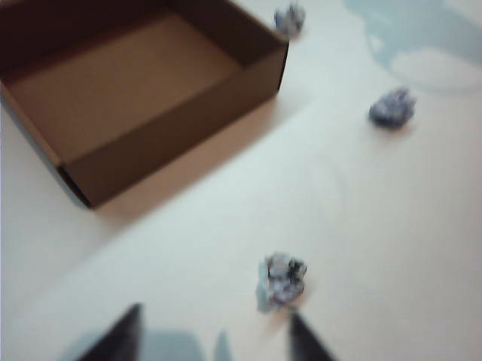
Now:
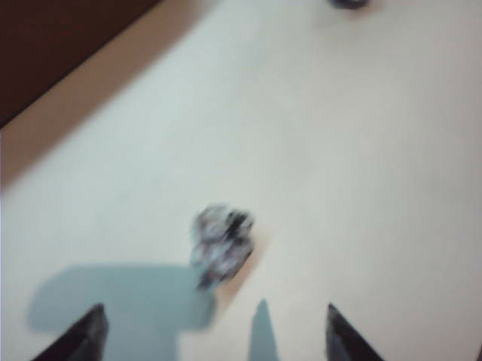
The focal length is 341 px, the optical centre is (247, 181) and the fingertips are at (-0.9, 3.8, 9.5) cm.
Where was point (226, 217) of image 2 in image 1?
[288, 262]
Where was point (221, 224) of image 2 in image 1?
[284, 267]
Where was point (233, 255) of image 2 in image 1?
[289, 290]
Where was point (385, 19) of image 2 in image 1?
[418, 139]
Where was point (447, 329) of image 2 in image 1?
out of view
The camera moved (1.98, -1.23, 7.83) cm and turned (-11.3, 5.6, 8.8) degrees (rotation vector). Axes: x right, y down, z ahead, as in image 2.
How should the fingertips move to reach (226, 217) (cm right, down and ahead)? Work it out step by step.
Same point in image 1: (288, 262)
Lens distortion: small
Without the rotation = (288, 262) rotated by (11.3, -5.6, -8.8) degrees = (260, 189)
Shift in x = 260 - 226 = 34 px
Pixels from centre = 260 - 247 = 13 px
Depth = (focal length * move right - pixels from centre * move ahead) / shift = (341 * 1.98 - 13 * 7.83) / 34 = (675.18 - 101.79) / 34 = 573.39 / 34 = 16.9 cm
Right of the camera = (x - centre x) * depth / focal length = (226 - 247) * 16.9 / 341 = -1.0 cm
Down from the camera = (y - centre y) * depth / focal length = (217 - 181) * 16.9 / 341 = 1.8 cm
From the fingertips = (right, down, depth) - fingertips = (-1.0, 1.8, 16.9) - (-0.9, 3.8, 9.5) = (-0.1, -2.0, 7.4) cm
Would closing now pinch that exact spot? no
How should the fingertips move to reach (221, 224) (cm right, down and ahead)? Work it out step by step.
Same point in image 1: (284, 267)
Lens distortion: small
Without the rotation = (284, 267) rotated by (11.3, -5.6, -8.8) degrees = (257, 194)
Shift in x = 257 - 221 = 36 px
Pixels from centre = 257 - 247 = 10 px
Depth = (focal length * move right - pixels from centre * move ahead) / shift = (341 * 1.98 - 10 * 7.83) / 36 = (675.18 - 78.3) / 36 = 596.88 / 36 = 16.6 cm
Right of the camera = (x - centre x) * depth / focal length = (221 - 247) * 16.6 / 341 = -1.3 cm
Down from the camera = (y - centre y) * depth / focal length = (224 - 181) * 16.6 / 341 = 2.1 cm
From the fingertips = (right, down, depth) - fingertips = (-1.3, 2.1, 16.6) - (-0.9, 3.8, 9.5) = (-0.4, -1.7, 7.1) cm
Would closing now pinch that exact spot? no
